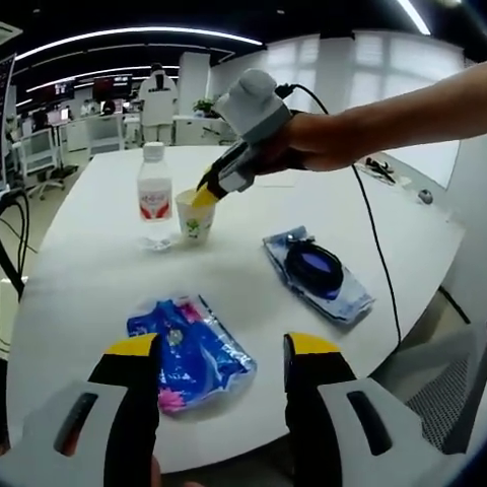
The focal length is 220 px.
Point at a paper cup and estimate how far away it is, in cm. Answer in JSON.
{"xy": [196, 220], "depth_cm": 35.4}
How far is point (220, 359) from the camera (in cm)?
21.5
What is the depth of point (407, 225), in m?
0.606
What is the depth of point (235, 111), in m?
0.200
